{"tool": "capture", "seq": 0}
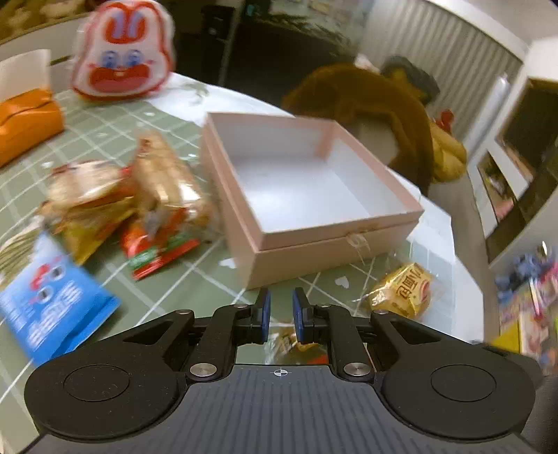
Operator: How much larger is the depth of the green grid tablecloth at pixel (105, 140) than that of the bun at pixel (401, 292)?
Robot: 9.3 centimeters
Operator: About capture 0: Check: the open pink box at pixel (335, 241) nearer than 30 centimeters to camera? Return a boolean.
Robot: true
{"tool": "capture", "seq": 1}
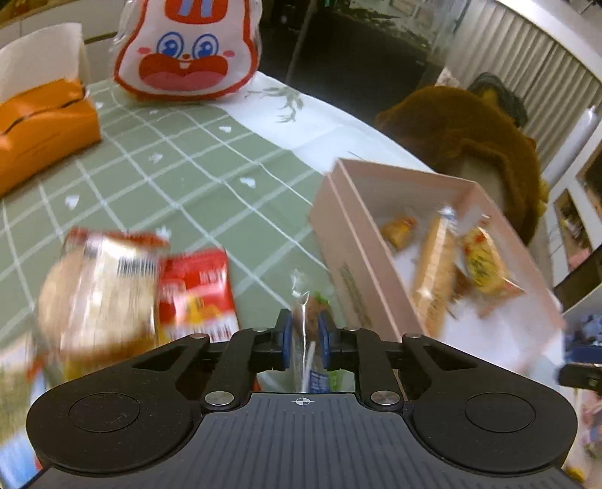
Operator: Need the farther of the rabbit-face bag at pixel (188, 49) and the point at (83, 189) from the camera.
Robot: the rabbit-face bag at pixel (188, 49)
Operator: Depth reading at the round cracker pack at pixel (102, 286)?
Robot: 12.0 centimeters
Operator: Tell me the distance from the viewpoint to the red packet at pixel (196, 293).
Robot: 17.1 centimeters
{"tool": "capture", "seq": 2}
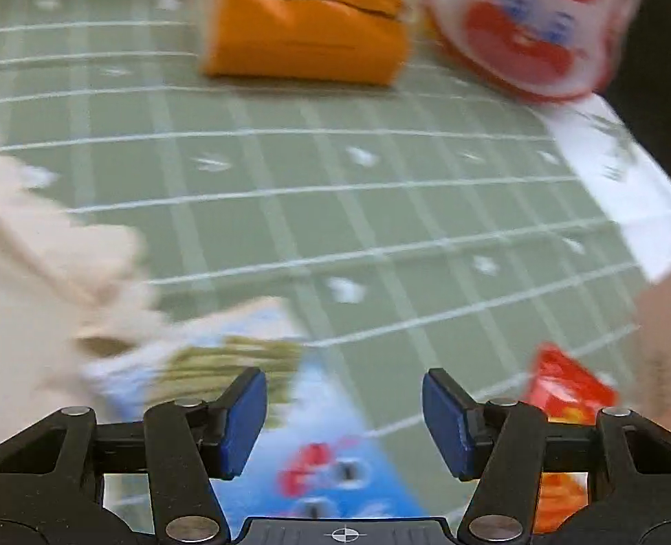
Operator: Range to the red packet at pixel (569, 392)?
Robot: 26.6 centimeters
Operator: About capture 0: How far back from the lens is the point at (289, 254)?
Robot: 20.0 centimeters
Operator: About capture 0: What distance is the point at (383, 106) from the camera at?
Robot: 64.6 centimeters
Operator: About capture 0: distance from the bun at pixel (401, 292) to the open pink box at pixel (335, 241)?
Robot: 7.6 centimeters
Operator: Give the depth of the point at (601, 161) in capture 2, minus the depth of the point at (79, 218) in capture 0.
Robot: 28.8 centimeters
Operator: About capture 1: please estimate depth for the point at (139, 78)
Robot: 26.9 centimeters
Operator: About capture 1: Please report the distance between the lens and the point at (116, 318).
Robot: 11.2 centimeters
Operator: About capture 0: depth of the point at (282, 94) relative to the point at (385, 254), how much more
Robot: 165.4 centimeters
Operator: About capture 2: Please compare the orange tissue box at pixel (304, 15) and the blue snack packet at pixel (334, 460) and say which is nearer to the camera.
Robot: the blue snack packet
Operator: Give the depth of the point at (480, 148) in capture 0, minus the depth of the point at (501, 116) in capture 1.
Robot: 254.3 centimeters
